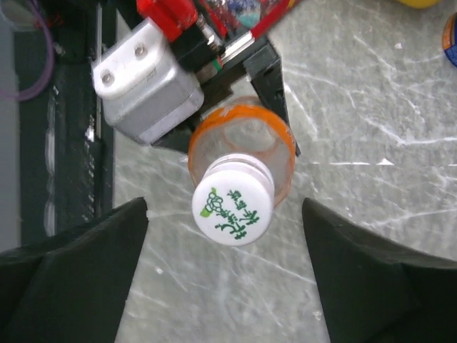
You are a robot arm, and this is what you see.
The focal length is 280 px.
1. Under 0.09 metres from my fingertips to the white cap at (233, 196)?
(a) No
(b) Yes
(b)
